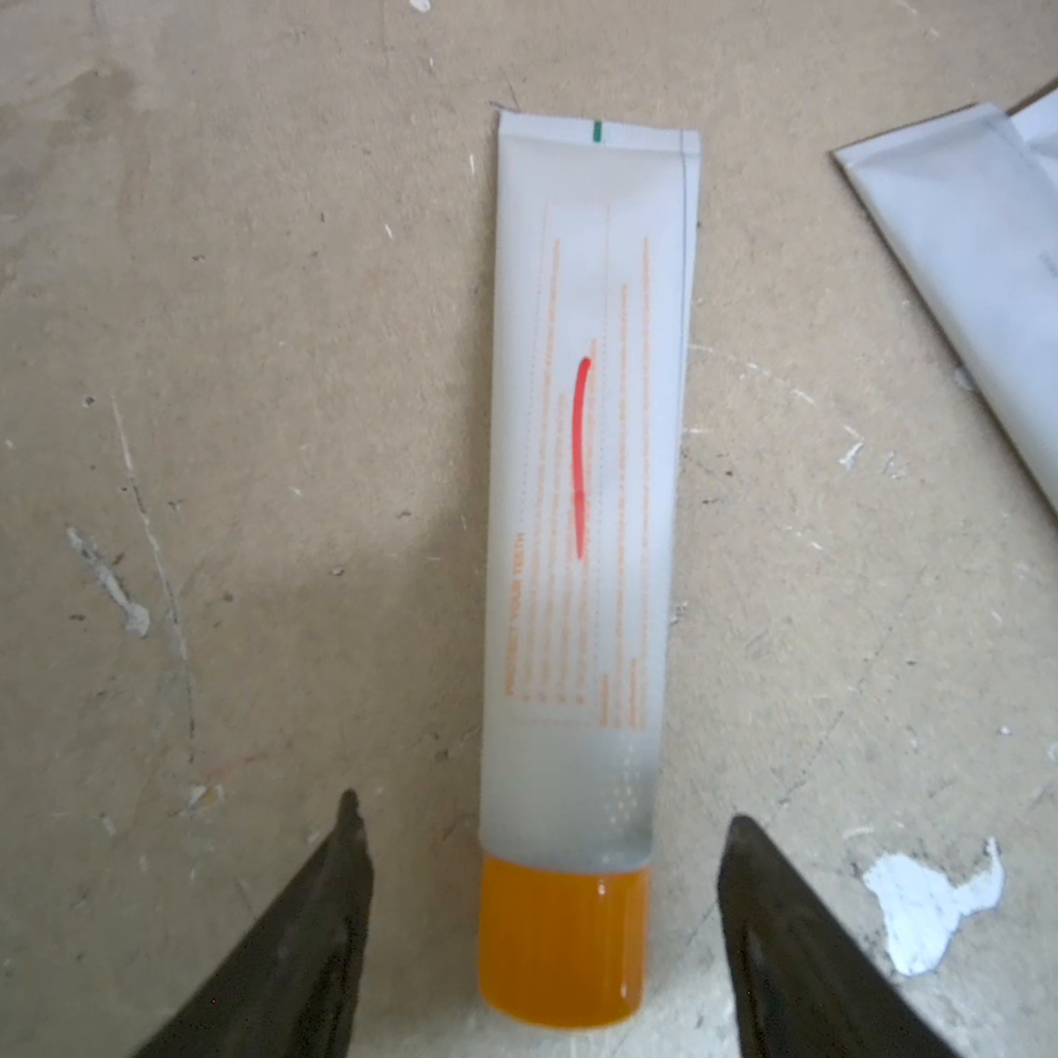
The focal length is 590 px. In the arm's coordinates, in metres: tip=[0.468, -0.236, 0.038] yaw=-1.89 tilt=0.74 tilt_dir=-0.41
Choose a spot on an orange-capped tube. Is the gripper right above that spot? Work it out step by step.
Orange-capped tube: pixel (584, 503)
Going straight down, the gripper lands at: (555, 855)
Offset right in the image ≈ 0.005 m
Offset up in the image ≈ 0.054 m
Image right, in the arm's axes = (cos(yaw), sin(yaw)) = (cos(-1.89), sin(-1.89)) = (-0.314, -0.949)
Image up, in the arm's axes = (-sin(yaw), cos(yaw)) = (0.949, -0.314)
Move = offset right × image right + offset up × image up = 0.005 × (-0.314, -0.949) + 0.054 × (0.949, -0.314) = (0.050, -0.022) m
Goal = tip + move = (0.468, -0.236) + (0.050, -0.022) = (0.518, -0.258) m
Distance to move = √(0.050² + (-0.022)²) = 0.055 m
Lined up (within 0.02 m)? 0.055 ≥ 0.02, so no
